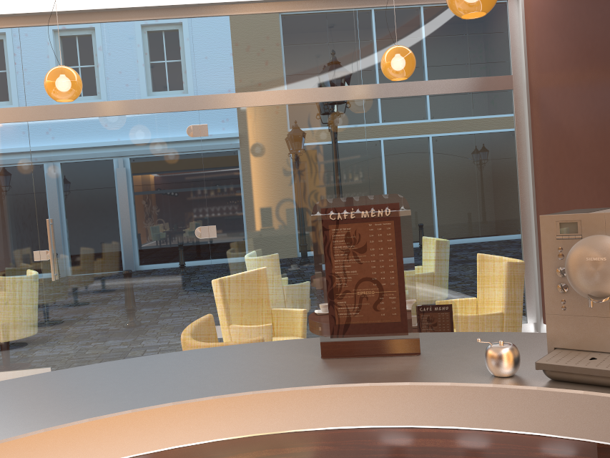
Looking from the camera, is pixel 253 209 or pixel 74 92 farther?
pixel 253 209

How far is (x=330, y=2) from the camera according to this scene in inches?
247

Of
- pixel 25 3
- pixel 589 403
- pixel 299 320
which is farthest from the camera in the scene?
pixel 25 3

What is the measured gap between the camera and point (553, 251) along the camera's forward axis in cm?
141

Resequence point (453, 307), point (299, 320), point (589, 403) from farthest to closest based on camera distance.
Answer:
point (299, 320) → point (453, 307) → point (589, 403)

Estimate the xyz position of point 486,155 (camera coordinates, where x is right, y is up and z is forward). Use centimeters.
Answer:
(185, 75, 649)

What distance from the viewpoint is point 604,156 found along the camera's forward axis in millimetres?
5147

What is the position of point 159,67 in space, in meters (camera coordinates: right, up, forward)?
(-1.41, 1.57, 6.17)

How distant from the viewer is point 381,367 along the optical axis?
153 centimetres

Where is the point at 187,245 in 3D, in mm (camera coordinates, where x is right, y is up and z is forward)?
(-1167, -166, 6253)

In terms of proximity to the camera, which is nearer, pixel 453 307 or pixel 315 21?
pixel 453 307

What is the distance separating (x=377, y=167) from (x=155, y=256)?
2386mm

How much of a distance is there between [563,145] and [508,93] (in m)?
0.95

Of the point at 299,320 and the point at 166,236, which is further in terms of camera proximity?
the point at 166,236

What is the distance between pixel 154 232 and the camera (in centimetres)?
622

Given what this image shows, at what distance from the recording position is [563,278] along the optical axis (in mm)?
1395

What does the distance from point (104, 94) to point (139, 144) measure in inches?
23.2

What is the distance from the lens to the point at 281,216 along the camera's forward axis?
633 cm

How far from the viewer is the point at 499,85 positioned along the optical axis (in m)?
6.47

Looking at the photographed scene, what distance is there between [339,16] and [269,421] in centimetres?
553

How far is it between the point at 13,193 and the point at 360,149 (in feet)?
11.2

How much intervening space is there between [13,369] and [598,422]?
19.9 ft

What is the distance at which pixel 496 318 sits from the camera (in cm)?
429
